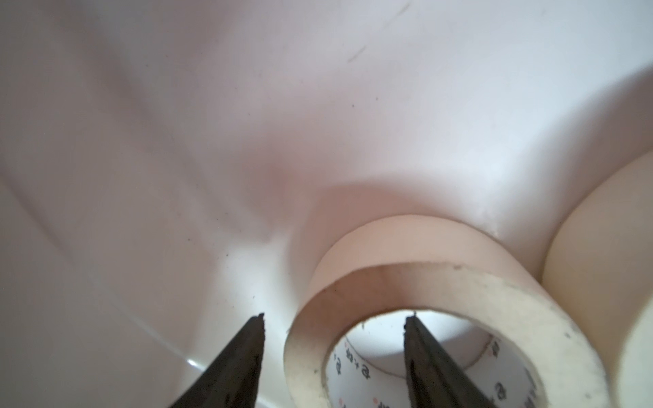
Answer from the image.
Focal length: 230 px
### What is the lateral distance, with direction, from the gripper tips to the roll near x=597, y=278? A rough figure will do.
right by 0.09 meters

